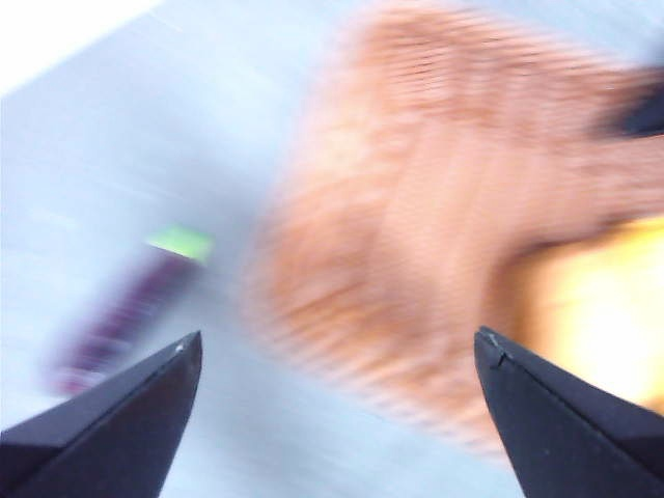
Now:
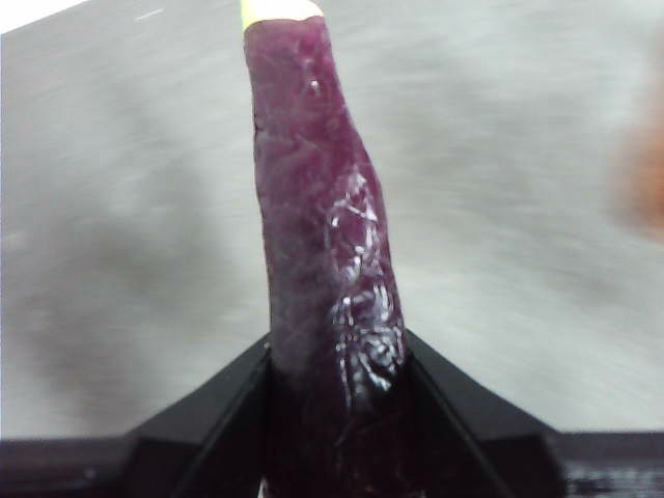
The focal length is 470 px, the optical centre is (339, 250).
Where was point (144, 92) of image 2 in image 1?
[165, 88]
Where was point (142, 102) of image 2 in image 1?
[162, 96]
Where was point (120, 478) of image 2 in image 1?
on the gripper
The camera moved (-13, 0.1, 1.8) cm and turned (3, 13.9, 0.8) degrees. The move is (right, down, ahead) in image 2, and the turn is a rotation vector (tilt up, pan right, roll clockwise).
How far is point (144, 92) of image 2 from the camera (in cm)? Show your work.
Same point in image 1: (165, 88)
Lens distortion: small
Without the rotation = (165, 88) rotated by (-3, -13.9, -0.8) degrees = (22, 99)
Shift in x = 22 - 144 = -122 px
Pixels from centre = 22 - 339 = -317 px
Depth = (focal length × move right - pixels from centre × move ahead) / shift = (470 × (-13) - (-317) × 1.8) / (-122) = (-6110 - (-570.6)) / (-122) = -5539.4 / (-122) = 45.4 cm
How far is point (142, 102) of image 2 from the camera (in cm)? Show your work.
Same point in image 1: (162, 96)
Lens distortion: small
Without the rotation = (162, 96) rotated by (-3, -13.9, -0.8) degrees = (18, 108)
Shift in x = 18 - 142 = -124 px
Pixels from centre = 18 - 339 = -321 px
Depth = (focal length × move right - pixels from centre × move ahead) / shift = (470 × (-13) - (-321) × 1.8) / (-124) = (-6110 - (-577.8)) / (-124) = -5532.2 / (-124) = 44.6 cm
